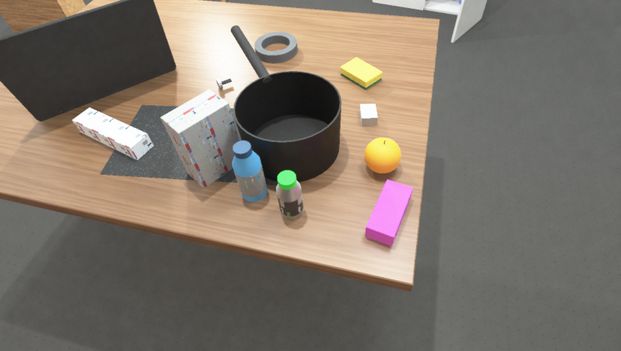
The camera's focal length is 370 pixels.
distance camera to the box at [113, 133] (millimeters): 775
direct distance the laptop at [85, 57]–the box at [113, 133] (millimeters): 192
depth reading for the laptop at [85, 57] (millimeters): 810
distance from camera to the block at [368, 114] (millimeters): 793
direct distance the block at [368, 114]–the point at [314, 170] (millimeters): 192
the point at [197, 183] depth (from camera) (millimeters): 725
